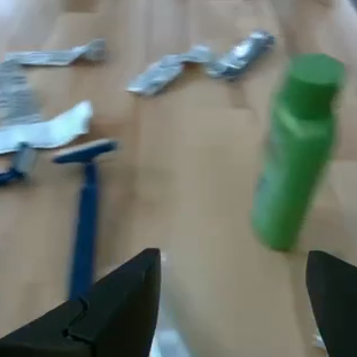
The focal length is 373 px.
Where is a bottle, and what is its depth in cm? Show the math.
Position in the image: (292, 153)
Edge pixels: (266, 145), (329, 157)
Size in pixels = √((329 - 266)² + (157 - 145)²) = 64 px
True size ≈ 2.9 cm
Depth = focal length × true size / size in pixels = 373 × 2.9 / 64 = 16.9 cm
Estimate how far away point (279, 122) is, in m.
0.154
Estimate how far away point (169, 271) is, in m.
0.192
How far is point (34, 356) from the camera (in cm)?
4.2
